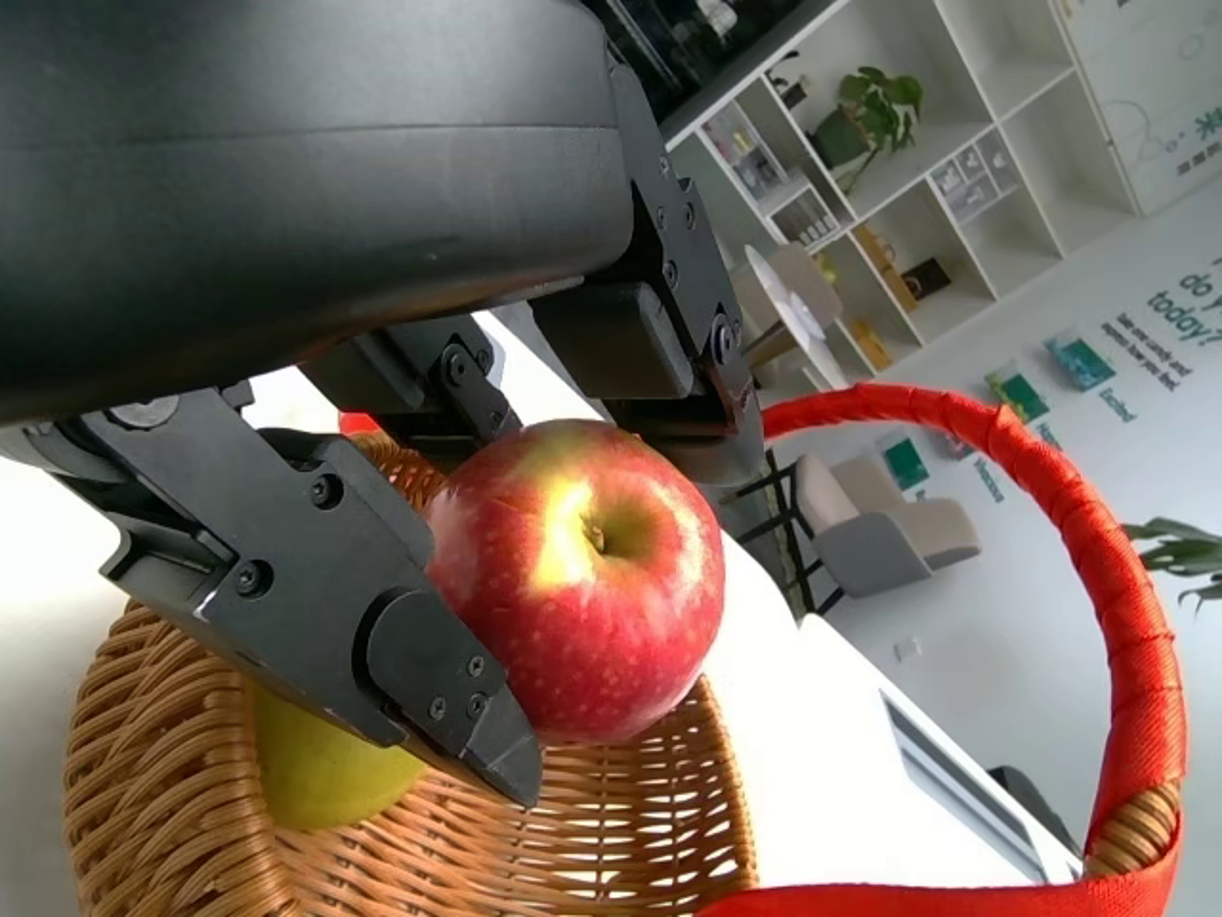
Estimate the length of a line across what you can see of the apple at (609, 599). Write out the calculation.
Real span: about 6.2 cm
Edges: (498, 440), (679, 700)
Apparent span = sqrt((679 - 498)^2 + (700 - 440)^2) = 317 px
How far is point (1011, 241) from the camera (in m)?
3.809
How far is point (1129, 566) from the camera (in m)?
0.125
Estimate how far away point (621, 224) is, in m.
0.097
